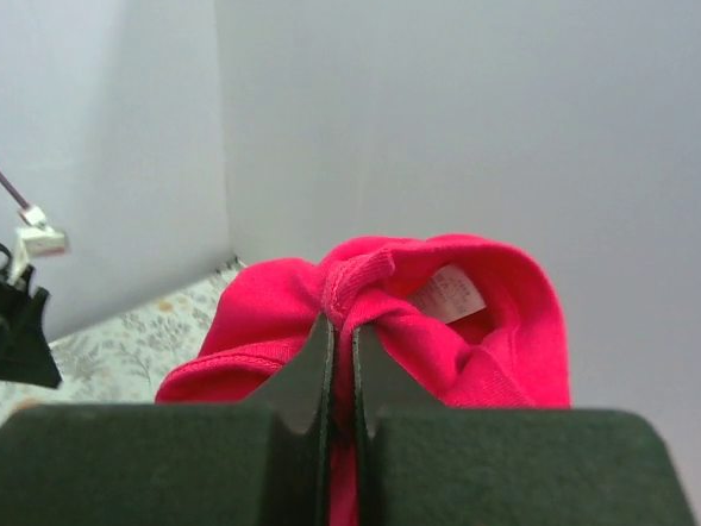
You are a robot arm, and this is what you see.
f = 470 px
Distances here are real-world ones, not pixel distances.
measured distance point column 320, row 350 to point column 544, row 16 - 501mm
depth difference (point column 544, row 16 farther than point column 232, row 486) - 444mm
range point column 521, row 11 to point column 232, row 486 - 569mm
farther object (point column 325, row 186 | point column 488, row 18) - point column 325, row 186
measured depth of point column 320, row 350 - 109mm
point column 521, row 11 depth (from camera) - 488mm
